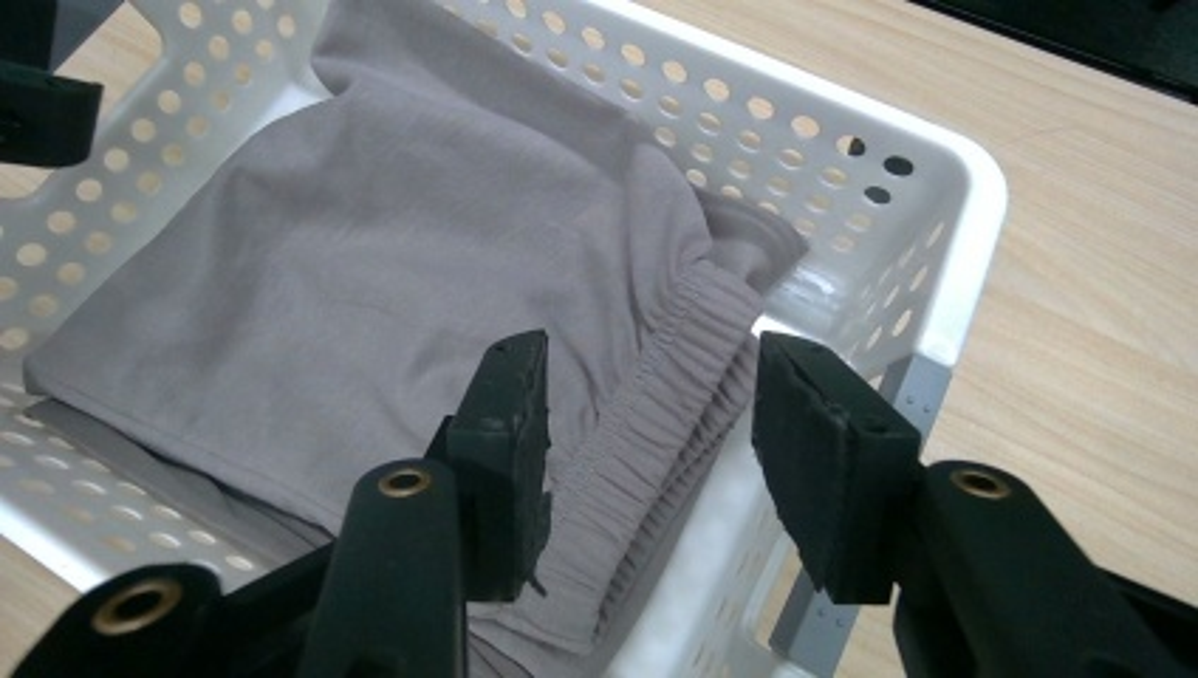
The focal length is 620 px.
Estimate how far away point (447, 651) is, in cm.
4.8
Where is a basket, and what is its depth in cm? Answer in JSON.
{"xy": [882, 187], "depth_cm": 19.4}
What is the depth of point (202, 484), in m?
0.202
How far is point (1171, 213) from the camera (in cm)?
25.0
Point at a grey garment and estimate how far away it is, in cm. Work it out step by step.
Location: (459, 210)
Edges: (308, 520), (557, 79)
Size in the image = √((557 − 308)² + (520 − 79)²) = 506 px
Actual size ≈ 17.6 cm
Depth = focal length × actual size ÷ size in the image = 620 × 17.6 ÷ 506 = 21.6 cm
